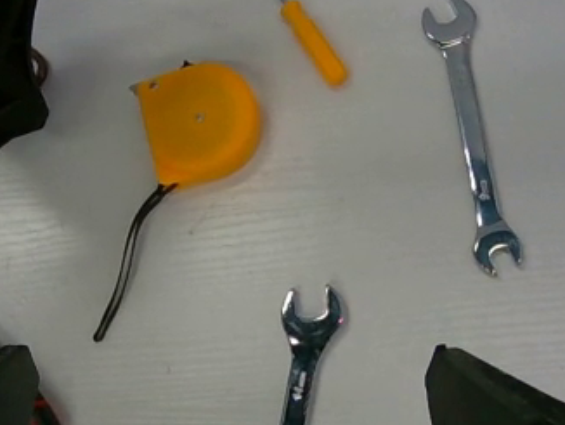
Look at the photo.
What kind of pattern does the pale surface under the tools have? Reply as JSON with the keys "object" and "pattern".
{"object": "pale surface", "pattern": "faint wood grain"}
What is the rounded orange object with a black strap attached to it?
It is a tape measure.
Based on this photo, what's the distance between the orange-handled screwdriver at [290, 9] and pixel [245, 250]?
4.8 inches
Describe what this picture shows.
Two shiny metal wrenches, an orange tape measure with a black strap and a tool with an orange handle lie on a pale surface, with dark shapes at the edges of the view.
